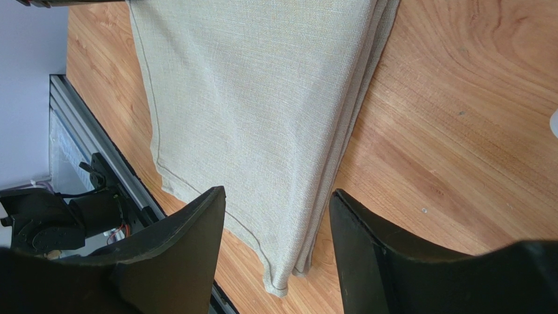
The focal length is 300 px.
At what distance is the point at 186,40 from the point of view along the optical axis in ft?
1.009

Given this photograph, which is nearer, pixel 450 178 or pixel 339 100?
pixel 450 178

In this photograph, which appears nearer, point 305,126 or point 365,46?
point 365,46

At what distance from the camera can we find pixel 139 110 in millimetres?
397

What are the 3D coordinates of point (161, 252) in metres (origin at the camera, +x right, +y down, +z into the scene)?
(-0.029, 0.023, 0.073)

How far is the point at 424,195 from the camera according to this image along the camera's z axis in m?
0.194

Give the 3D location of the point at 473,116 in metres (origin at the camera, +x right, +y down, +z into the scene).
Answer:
(0.109, -0.023, 0.169)

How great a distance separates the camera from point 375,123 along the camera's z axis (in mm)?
204

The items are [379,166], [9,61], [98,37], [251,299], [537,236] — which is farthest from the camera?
[9,61]

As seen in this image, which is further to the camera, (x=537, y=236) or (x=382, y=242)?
(x=537, y=236)

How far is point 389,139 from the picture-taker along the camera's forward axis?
201mm

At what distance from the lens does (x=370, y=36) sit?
0.638 ft

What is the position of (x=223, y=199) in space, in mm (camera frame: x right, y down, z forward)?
(-27, 21, 147)

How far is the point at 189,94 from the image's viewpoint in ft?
1.063

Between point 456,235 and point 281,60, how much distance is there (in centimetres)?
17.5

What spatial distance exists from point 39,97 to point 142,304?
2.350 ft

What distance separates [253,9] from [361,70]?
0.109 m

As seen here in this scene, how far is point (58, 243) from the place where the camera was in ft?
1.269

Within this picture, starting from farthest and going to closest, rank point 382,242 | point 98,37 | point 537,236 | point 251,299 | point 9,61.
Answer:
point 9,61
point 98,37
point 251,299
point 537,236
point 382,242

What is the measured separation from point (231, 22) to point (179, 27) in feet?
0.255

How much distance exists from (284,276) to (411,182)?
0.471 feet

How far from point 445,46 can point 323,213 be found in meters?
0.145

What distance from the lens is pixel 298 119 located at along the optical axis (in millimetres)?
242
